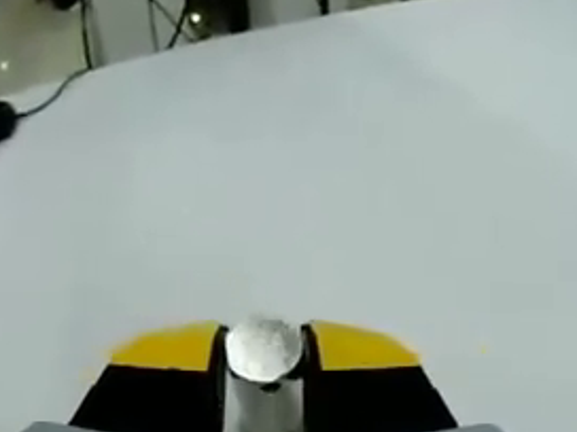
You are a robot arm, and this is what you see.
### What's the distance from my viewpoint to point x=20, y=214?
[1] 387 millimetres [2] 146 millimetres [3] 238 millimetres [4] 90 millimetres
3

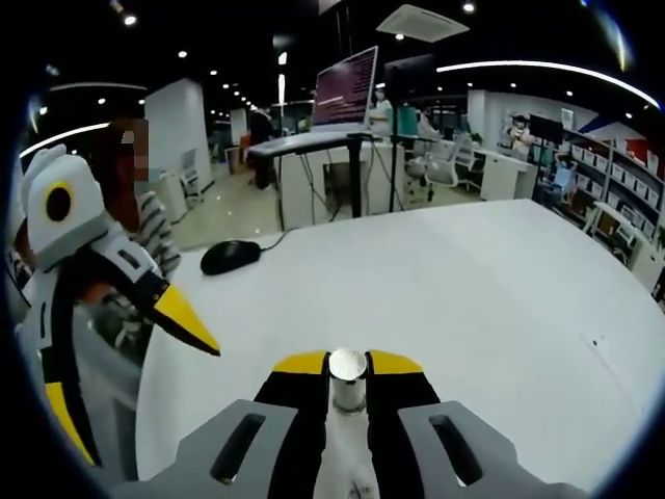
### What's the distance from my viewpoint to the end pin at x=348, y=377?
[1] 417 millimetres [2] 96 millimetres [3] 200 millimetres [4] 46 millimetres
2

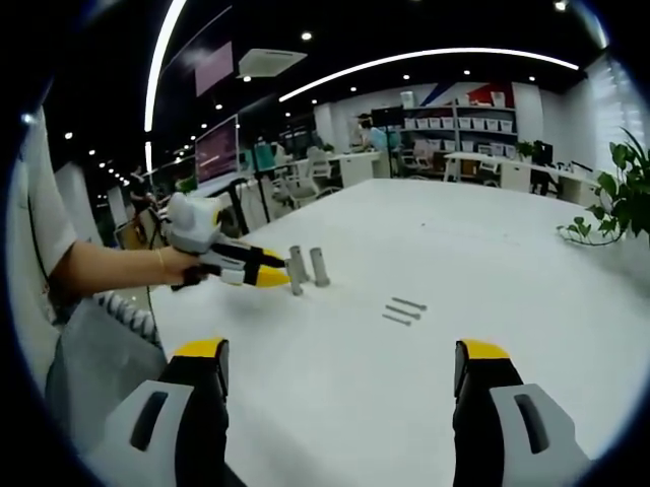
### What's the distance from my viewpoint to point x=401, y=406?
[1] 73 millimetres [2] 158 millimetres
2

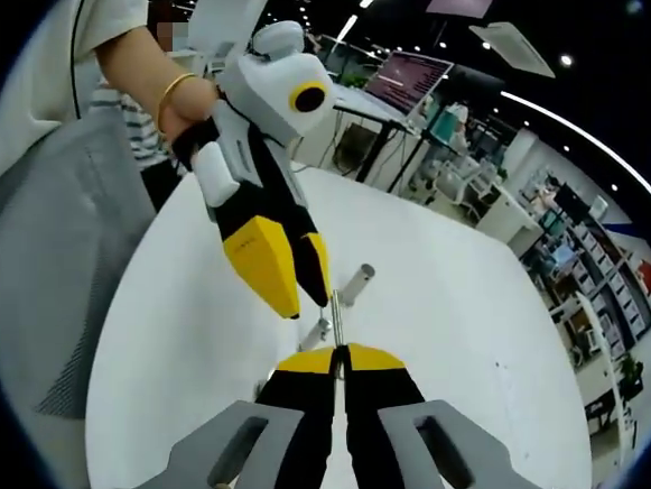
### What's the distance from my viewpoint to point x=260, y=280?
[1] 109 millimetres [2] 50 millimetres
1

